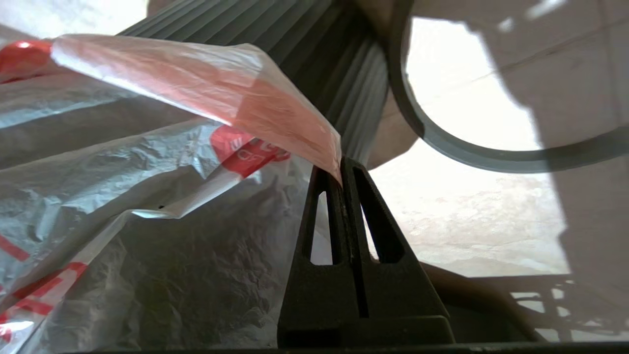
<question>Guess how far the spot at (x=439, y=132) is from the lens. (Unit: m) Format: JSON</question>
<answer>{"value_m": 0.347}</answer>
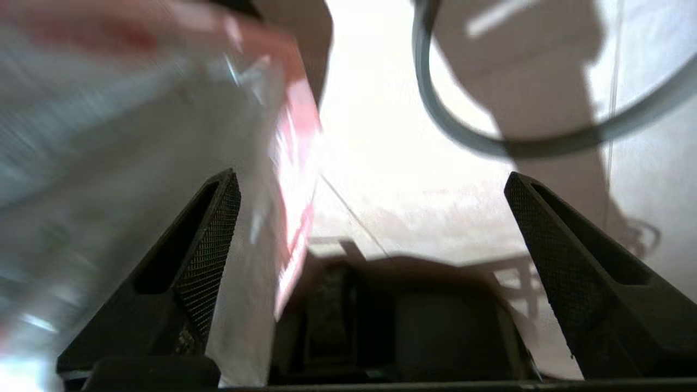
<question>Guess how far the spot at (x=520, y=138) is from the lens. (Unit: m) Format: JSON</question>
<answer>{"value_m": 0.375}</answer>
